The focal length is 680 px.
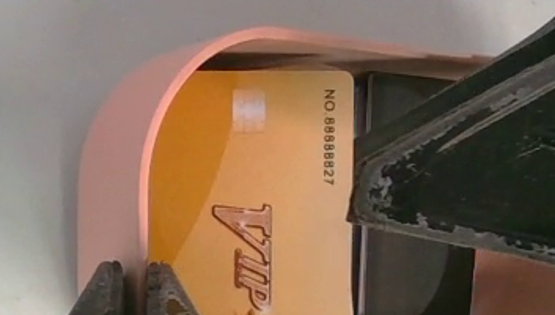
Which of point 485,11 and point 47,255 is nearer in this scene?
point 47,255

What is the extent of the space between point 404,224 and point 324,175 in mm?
43

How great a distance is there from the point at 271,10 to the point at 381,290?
0.098m

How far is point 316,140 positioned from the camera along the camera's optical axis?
184 millimetres

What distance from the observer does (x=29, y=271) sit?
0.167 metres

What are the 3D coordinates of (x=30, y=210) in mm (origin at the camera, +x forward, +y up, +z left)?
(167, -14, 64)

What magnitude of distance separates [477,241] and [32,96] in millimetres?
110

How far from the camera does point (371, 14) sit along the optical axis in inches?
9.73

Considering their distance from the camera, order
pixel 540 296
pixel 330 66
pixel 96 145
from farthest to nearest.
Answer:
pixel 540 296, pixel 330 66, pixel 96 145

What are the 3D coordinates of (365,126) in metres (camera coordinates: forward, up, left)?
(0.228, 0.010, -0.027)

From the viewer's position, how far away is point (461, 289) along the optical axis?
0.857 ft

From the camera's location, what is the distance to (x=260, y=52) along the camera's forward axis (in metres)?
0.178

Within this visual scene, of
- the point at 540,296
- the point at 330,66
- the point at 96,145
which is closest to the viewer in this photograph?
the point at 96,145

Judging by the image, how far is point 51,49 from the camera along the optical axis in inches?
6.72

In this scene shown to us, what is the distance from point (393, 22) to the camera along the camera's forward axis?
0.834ft

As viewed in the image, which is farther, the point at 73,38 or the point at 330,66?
the point at 330,66

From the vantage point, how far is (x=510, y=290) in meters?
0.272

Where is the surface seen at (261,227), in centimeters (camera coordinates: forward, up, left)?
(18.2, -1.9, 0.5)

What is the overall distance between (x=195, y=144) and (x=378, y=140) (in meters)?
0.049

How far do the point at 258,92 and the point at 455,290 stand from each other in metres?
0.121

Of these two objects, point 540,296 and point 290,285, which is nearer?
point 290,285

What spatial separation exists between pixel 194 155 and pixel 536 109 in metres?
0.081

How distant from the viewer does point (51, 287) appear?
170 mm
